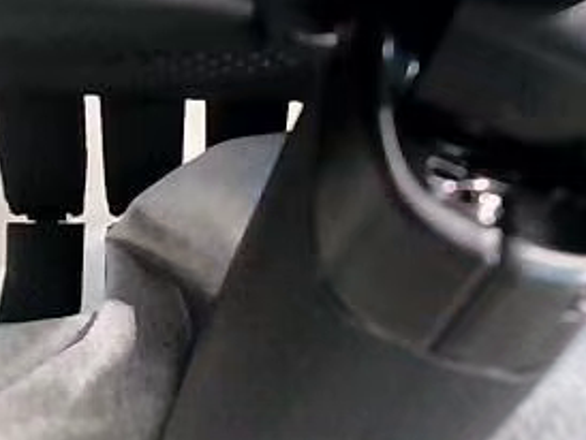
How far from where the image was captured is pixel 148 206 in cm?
10.0

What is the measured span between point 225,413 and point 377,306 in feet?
0.08

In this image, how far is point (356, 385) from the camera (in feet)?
0.20

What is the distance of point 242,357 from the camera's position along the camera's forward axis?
6.8cm

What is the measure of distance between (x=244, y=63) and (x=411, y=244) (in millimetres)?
30

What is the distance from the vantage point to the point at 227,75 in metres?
0.08

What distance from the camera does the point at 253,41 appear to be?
69mm

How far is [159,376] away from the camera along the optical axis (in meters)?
0.09

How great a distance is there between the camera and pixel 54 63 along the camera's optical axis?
74 mm

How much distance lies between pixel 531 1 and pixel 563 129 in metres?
0.01

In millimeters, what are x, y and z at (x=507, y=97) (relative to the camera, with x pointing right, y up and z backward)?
(17, 10, -59)

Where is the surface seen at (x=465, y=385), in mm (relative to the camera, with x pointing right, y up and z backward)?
(16, -16, -62)

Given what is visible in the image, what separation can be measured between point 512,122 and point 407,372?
23 millimetres

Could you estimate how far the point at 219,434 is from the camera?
0.07 metres

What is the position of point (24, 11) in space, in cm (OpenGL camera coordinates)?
(-2.6, 2.0, -6.2)

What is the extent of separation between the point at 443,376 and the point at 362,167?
0.02m

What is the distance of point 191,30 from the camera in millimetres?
67
